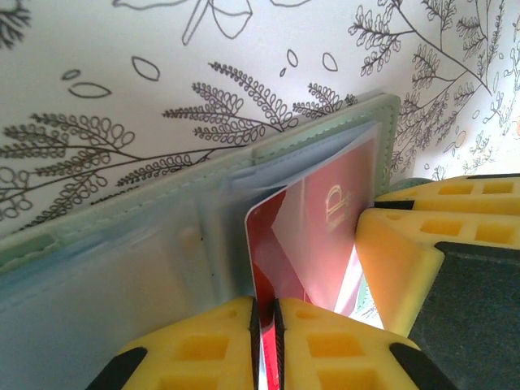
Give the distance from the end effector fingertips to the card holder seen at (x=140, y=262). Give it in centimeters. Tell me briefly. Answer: 4.3 cm in a straight line.
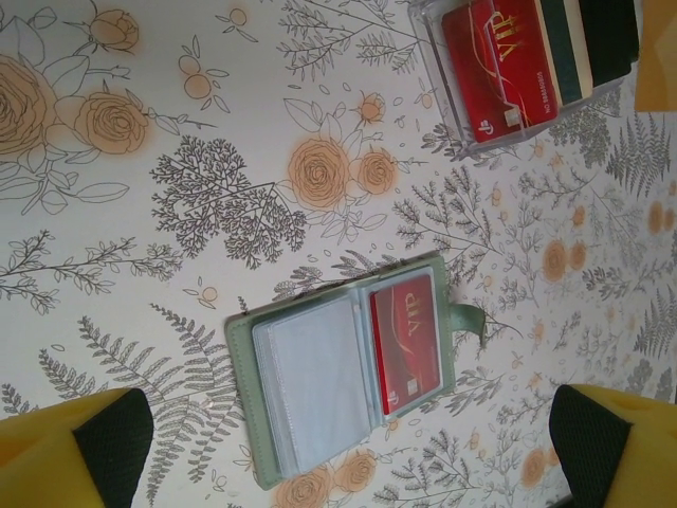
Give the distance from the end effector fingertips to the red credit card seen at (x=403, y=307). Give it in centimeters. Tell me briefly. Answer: 18.4 cm in a straight line.
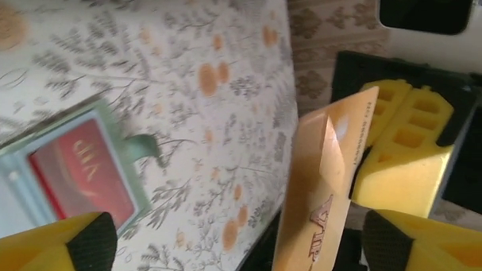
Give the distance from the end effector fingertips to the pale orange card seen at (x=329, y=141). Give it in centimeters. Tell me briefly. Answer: 3.7 cm in a straight line.
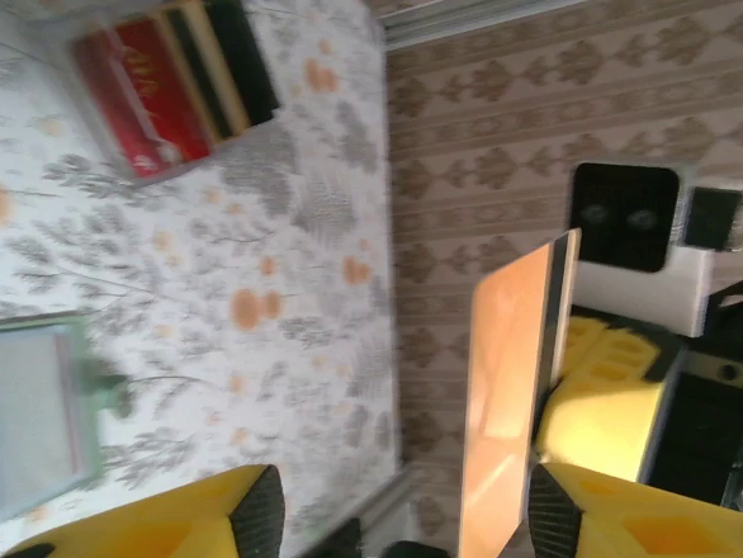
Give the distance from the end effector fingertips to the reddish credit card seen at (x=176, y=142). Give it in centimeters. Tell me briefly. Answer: 31.7 cm in a straight line.
